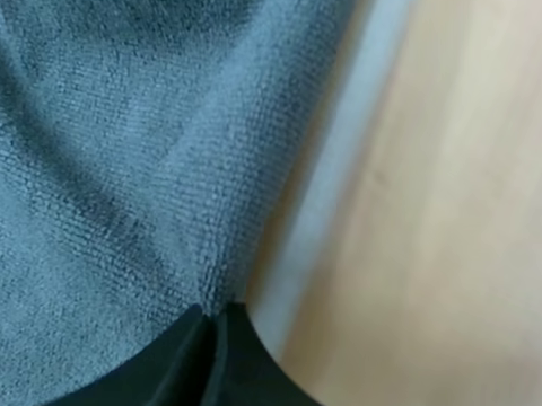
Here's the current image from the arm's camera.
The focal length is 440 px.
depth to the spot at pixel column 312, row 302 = 12.9 centimeters
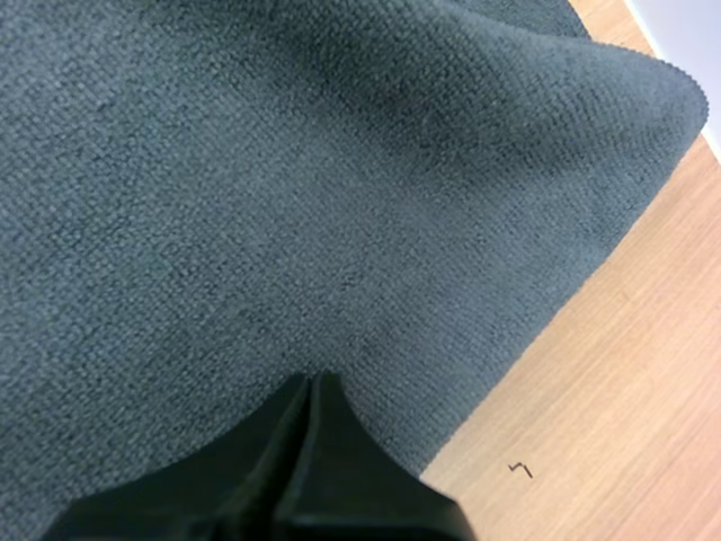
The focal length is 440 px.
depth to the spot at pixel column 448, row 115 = 12.3 centimeters
